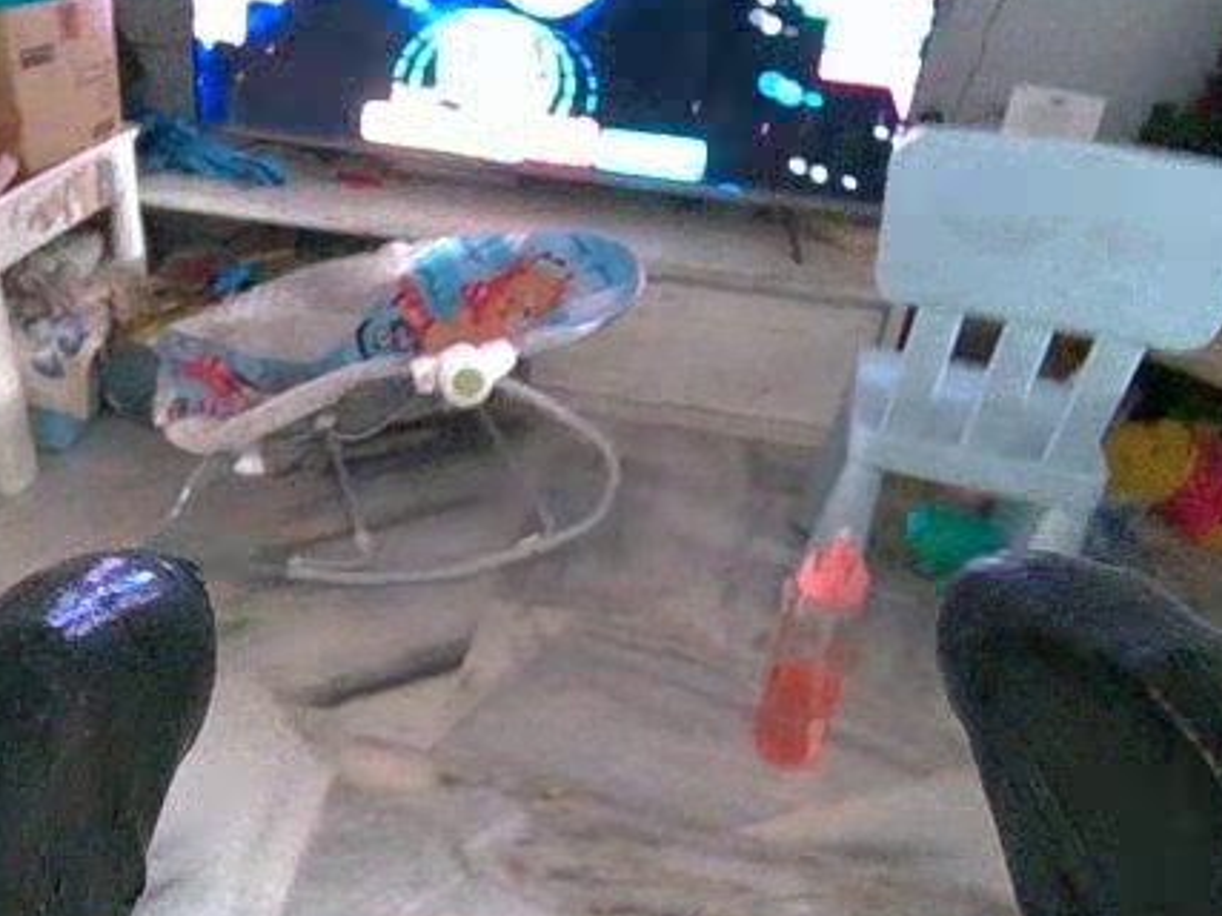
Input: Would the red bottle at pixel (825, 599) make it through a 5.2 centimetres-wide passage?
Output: no
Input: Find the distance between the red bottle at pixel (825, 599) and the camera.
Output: approximately 113.5 centimetres
